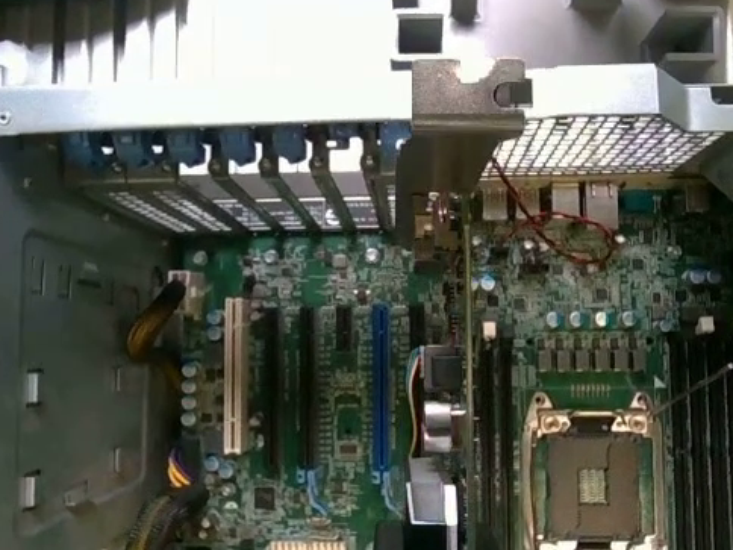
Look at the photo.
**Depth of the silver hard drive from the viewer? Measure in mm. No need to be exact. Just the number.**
no silver hard drive in this image

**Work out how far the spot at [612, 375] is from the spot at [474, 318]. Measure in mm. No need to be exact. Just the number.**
82

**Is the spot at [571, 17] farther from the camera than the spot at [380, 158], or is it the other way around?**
spot at [571, 17]

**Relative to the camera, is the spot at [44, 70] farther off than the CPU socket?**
yep

